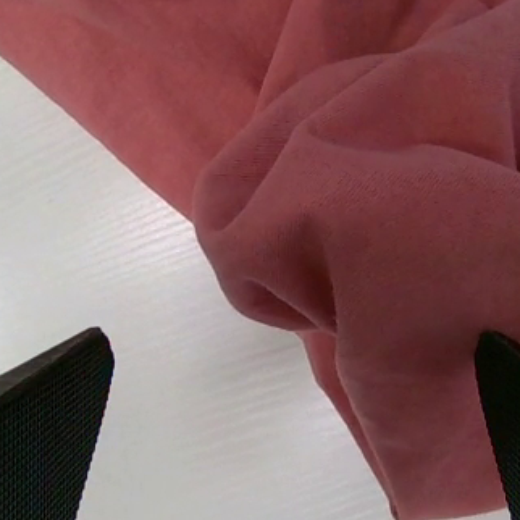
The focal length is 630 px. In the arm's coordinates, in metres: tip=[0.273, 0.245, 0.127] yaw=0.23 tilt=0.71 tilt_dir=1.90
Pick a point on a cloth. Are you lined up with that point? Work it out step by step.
Cloth: pixel (369, 89)
Spot straight below the gripper: (290, 340)
Gap right in the image ≈ 0.018 m
Gap up in the image ≈ 0.058 m
Image right, in the arm's axes = (cos(yaw), sin(yaw)) = (cos(0.23), sin(0.23)) = (0.974, 0.228)
Image up, in the arm's axes = (-sin(yaw), cos(yaw)) = (-0.228, 0.974)
Move = gap right × image right + gap up × image up = 0.018 × (0.974, 0.228) + 0.058 × (-0.228, 0.974) = (0.004, 0.061) m
New position = tip + move = (0.273, 0.245) + (0.004, 0.061) = (0.277, 0.306) m
Distance to move = √(0.004² + 0.061²) = 0.061 m
Lined up (within 0.02 m)? 0.061 ≥ 0.02, so no
